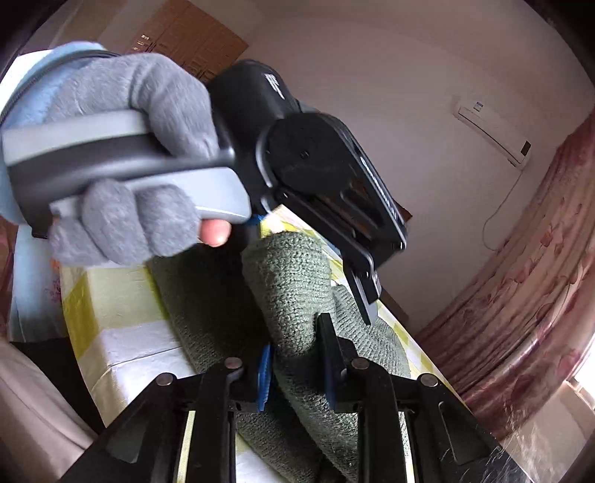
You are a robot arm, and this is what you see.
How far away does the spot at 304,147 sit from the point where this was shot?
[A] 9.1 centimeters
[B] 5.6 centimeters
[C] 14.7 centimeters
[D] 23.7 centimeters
A
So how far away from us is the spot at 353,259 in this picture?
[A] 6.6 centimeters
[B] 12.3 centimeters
B
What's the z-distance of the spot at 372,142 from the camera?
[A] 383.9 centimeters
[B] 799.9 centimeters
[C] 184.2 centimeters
C
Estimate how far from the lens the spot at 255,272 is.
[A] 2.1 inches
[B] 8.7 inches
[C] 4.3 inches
C
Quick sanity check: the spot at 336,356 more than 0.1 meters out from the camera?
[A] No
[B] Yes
A
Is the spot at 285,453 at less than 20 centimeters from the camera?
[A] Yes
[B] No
A
